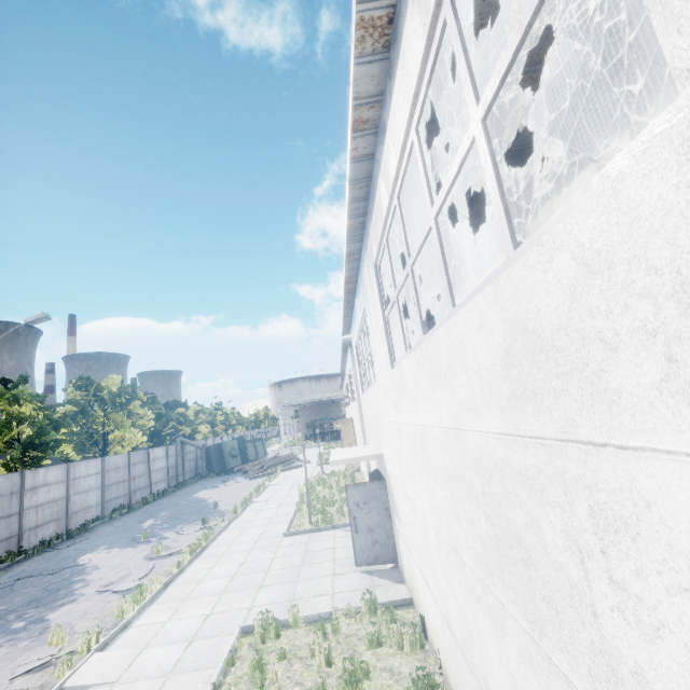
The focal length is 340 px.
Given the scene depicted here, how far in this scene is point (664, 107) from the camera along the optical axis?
5.76m

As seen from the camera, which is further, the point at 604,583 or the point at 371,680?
the point at 371,680

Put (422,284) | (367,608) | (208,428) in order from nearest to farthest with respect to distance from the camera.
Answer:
(367,608)
(422,284)
(208,428)

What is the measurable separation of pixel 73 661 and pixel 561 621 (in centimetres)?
1006

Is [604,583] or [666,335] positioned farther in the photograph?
[604,583]

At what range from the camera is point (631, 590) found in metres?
1.39

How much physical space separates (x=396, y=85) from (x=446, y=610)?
6.41 metres

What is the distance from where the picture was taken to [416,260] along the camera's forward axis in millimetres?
4156

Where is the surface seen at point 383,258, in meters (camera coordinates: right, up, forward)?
(0.70, 1.59, 6.32)

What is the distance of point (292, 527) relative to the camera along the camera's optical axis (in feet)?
46.8

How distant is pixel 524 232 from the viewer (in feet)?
31.7

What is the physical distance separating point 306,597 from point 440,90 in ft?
34.5

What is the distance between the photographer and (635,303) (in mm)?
1203

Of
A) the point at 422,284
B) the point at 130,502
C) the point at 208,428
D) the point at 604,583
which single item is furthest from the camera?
the point at 208,428

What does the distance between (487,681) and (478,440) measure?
2544 millimetres

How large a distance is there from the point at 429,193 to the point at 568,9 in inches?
110

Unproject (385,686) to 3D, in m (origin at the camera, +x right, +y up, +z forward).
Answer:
(0.63, -5.36, 5.42)

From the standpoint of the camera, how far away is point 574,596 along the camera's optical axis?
1776mm

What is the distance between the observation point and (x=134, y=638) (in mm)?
7746

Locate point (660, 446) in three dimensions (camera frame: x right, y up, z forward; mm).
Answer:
(1080, -349, 1182)

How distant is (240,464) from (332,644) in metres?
31.9

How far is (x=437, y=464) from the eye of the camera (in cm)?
408

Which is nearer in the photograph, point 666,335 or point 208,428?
point 666,335
